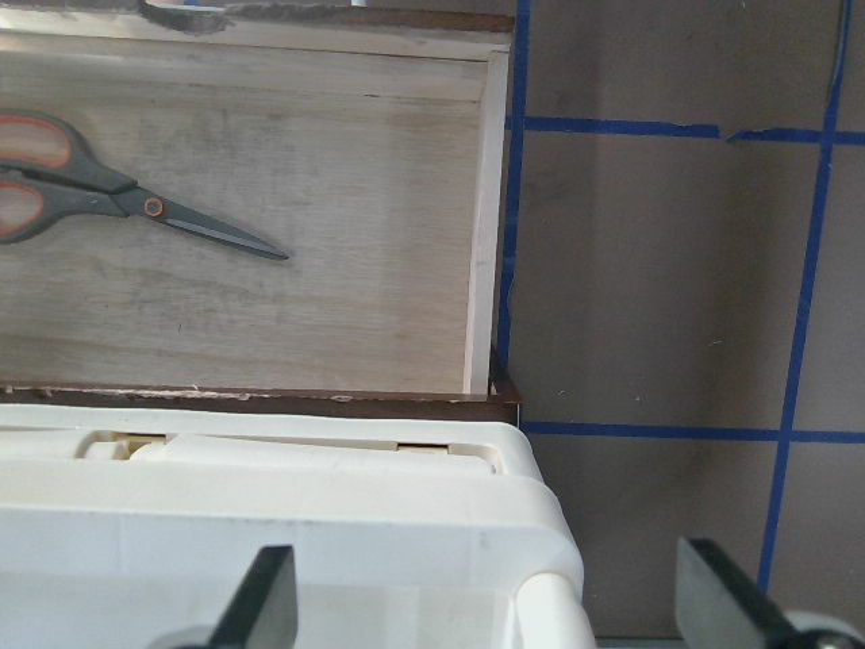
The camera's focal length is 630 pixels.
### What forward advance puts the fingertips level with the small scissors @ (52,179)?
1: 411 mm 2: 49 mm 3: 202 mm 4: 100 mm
3

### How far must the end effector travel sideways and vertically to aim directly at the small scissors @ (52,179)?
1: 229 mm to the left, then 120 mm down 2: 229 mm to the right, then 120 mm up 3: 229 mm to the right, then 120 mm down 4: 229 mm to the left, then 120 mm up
4

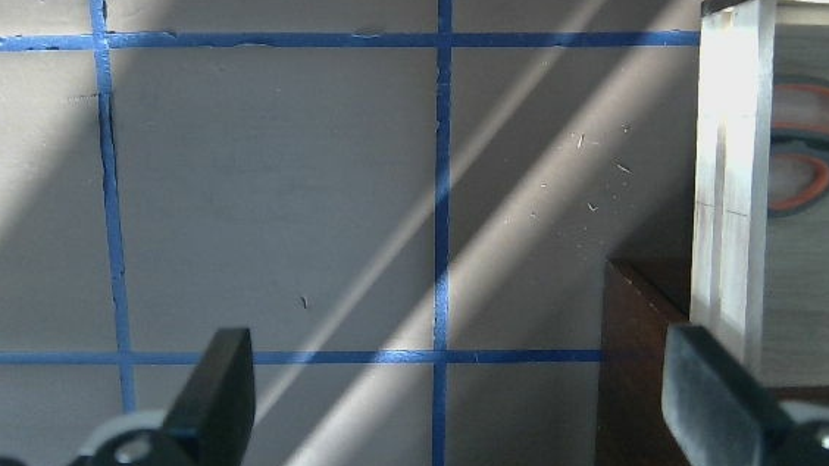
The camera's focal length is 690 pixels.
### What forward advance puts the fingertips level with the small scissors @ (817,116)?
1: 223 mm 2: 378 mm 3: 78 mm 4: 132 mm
1

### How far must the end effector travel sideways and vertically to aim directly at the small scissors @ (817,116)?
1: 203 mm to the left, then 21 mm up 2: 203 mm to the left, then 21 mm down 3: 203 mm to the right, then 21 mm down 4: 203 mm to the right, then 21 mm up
4

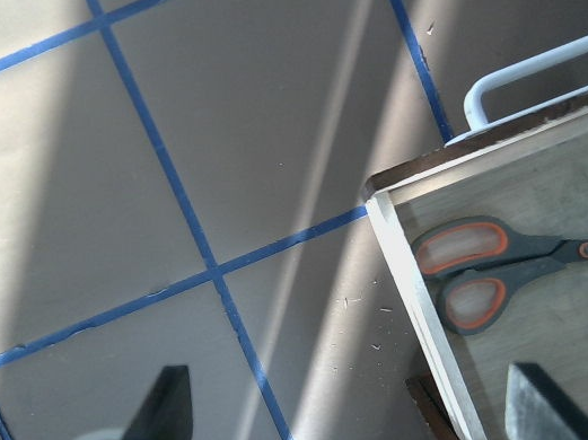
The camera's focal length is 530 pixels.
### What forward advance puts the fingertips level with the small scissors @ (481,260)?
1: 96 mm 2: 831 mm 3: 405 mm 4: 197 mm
4

